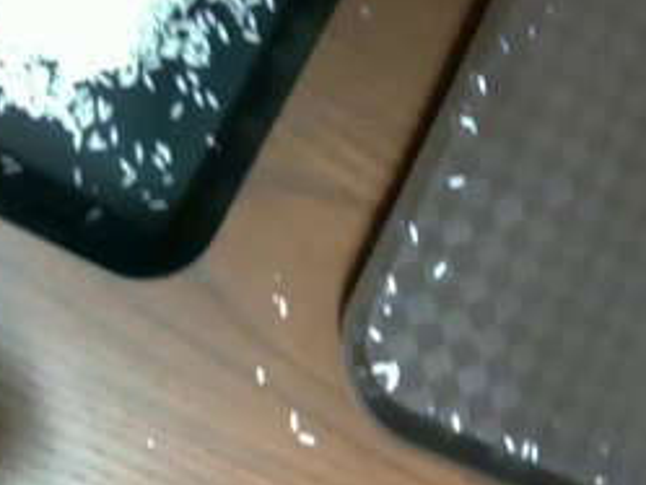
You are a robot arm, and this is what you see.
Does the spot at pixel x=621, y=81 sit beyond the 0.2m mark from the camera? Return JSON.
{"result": true}

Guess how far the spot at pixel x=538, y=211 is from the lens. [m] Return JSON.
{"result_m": 0.358}

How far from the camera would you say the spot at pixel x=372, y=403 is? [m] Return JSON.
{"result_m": 0.345}

